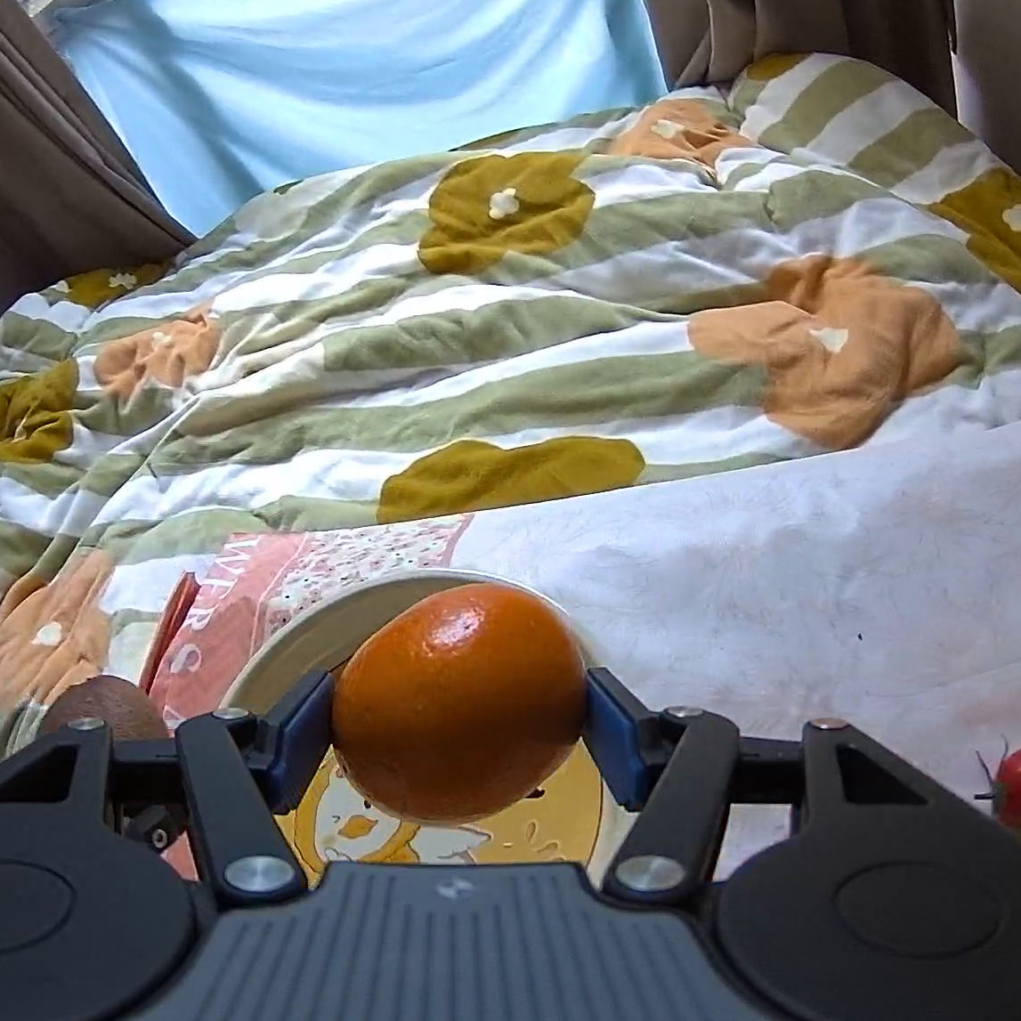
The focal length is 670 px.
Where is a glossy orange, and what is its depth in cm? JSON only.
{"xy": [457, 703], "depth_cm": 11.4}
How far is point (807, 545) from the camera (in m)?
0.275
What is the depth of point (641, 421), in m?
0.583
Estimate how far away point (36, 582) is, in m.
0.794
